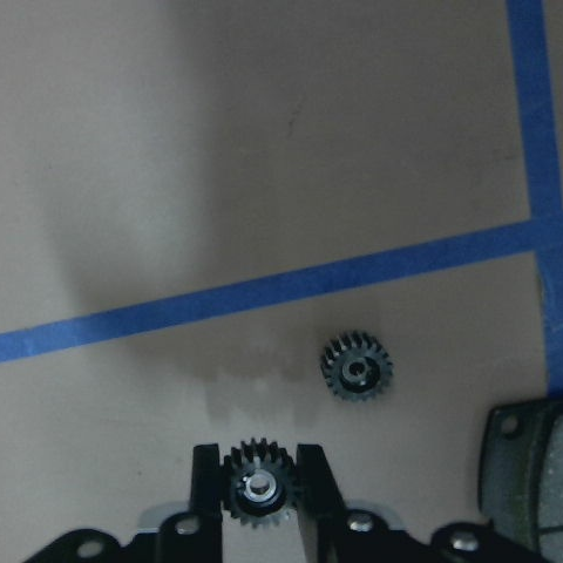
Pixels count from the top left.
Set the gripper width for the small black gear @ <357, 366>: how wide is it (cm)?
My estimate is 2.1 centimeters.
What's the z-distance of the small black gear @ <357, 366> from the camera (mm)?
178 millimeters or so.
